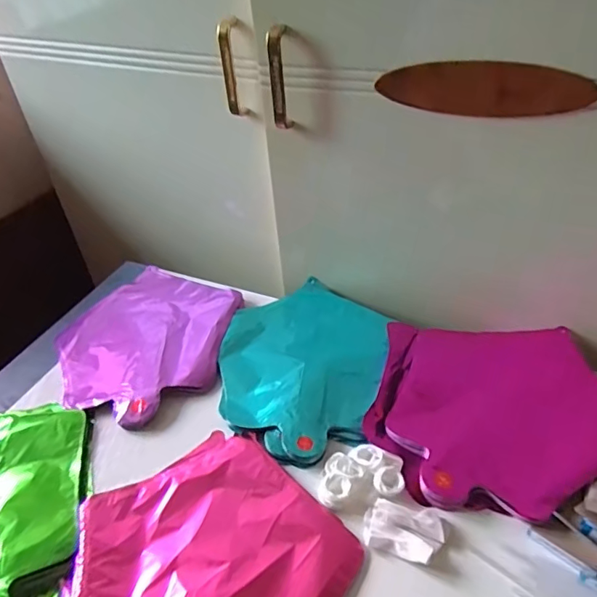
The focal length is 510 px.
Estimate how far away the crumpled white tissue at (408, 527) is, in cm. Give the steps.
Edge pixels: (363, 522), (444, 541)
True size ≈ 6.9 cm
Apparent size = √((444 − 363)² + (541 − 522)²) = 83 px
Distance = focal length × true size ÷ apparent size = 510 × 6.9 ÷ 83 = 42.4 cm
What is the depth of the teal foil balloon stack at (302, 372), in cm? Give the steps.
Edge pixels: (309, 279), (308, 467)
True size ≈ 21.5 cm
Apparent size = √((309 − 308)² + (467 − 279)²) = 188 px
Distance = focal length × true size ÷ apparent size = 510 × 21.5 ÷ 188 = 58.3 cm
